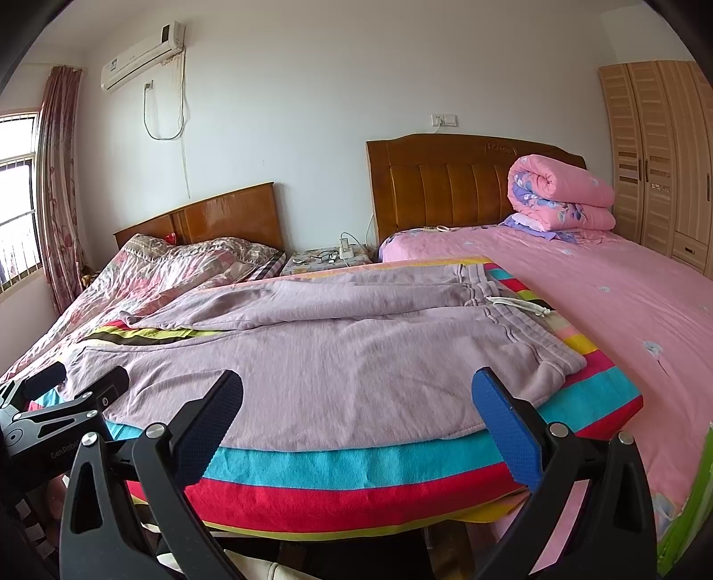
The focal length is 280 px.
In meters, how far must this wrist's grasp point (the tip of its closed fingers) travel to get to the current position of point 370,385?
0.197

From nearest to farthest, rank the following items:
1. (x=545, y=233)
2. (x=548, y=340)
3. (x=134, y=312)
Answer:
(x=548, y=340), (x=134, y=312), (x=545, y=233)

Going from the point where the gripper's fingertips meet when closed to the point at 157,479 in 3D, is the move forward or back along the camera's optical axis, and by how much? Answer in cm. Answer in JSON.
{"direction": "back", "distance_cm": 8.7}

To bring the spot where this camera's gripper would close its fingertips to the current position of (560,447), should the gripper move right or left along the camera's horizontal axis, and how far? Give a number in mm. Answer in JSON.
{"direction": "right", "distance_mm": 56}

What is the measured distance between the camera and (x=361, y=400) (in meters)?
0.294

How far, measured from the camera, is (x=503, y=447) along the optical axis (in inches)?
2.97

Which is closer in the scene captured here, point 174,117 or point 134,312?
point 134,312

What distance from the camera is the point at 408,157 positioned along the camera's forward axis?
1504mm

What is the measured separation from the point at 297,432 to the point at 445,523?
186 millimetres

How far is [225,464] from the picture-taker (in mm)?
222

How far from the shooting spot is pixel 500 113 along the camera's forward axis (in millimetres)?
1466

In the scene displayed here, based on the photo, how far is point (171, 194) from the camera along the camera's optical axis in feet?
5.254

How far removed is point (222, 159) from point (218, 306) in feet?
4.910

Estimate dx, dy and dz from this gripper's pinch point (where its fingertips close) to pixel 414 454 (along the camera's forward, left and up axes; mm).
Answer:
(95, -53, -113)

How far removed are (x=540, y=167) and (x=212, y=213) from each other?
205.4 centimetres

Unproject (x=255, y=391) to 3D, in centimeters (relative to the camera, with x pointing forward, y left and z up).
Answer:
(32.6, 13.2, -12.5)

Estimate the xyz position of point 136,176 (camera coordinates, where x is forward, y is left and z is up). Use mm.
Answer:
(1503, 1755, 947)

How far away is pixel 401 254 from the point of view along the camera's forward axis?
120.4 cm

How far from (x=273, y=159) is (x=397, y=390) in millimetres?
1718

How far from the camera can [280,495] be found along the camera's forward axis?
19.4 centimetres

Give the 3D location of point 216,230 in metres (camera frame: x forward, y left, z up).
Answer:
(1.687, 0.965, 0.449)

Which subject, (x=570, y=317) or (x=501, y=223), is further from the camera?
(x=501, y=223)

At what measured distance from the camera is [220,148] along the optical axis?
1516 millimetres

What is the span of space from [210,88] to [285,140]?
0.769 m

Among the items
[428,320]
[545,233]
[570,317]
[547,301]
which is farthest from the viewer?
[545,233]

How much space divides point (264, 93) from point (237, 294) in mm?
1586

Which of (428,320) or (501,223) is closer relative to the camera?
(428,320)
